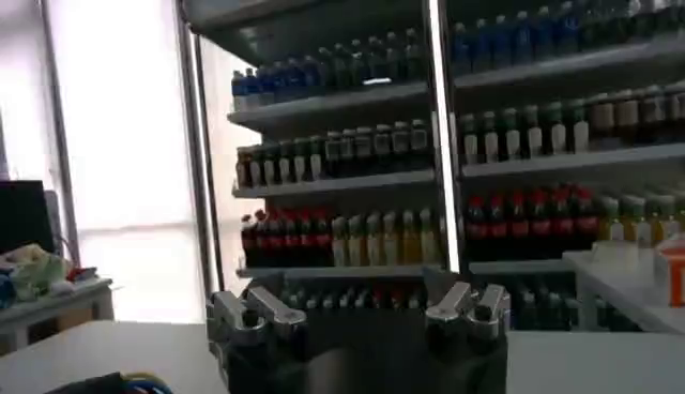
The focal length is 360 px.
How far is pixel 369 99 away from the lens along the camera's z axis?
1439mm

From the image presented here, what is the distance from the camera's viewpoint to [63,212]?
2800 millimetres

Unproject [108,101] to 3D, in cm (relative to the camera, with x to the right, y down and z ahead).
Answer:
(-176.3, -76.2, 260.2)

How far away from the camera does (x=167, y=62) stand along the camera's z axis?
242.9cm

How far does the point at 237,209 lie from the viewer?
7.603 feet

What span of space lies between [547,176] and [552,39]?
550mm

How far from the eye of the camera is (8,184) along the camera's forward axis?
4.451 feet

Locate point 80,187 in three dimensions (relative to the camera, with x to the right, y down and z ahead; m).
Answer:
(-2.077, -0.126, 2.743)

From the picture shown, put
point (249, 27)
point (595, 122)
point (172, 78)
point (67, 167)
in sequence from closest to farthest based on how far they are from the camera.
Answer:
1. point (595, 122)
2. point (249, 27)
3. point (172, 78)
4. point (67, 167)

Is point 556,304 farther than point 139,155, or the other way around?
point 139,155

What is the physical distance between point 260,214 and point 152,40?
170.0 cm

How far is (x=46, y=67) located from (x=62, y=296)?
244.4 cm

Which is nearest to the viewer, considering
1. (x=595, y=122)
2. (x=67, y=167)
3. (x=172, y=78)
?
(x=595, y=122)

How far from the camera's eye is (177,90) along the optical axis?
2.422 metres

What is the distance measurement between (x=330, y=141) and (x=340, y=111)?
159 mm

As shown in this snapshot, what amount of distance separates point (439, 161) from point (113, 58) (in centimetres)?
259.3

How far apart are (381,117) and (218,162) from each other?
123.3cm

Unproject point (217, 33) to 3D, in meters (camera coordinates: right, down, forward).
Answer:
(-0.572, -0.756, 1.566)

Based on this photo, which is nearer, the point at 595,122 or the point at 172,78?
the point at 595,122

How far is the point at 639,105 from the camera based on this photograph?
118.2 centimetres

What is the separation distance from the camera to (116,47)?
2.548 m

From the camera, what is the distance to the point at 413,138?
1.402m
